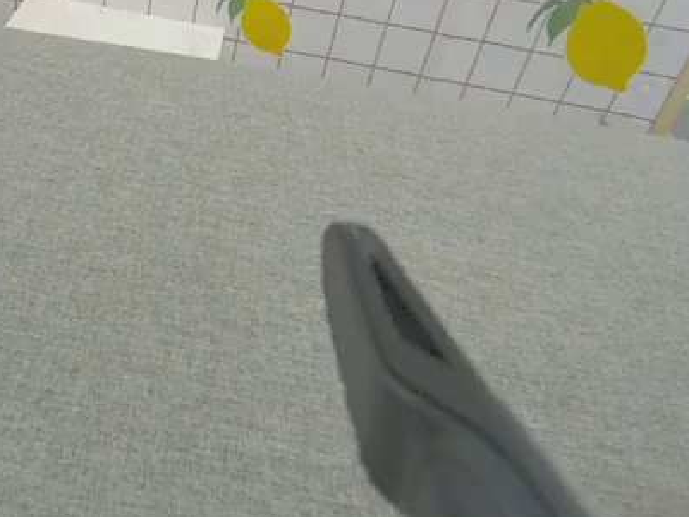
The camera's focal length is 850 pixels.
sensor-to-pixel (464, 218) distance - 30.6 cm
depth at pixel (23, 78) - 31.0 cm
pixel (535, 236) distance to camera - 30.9 cm
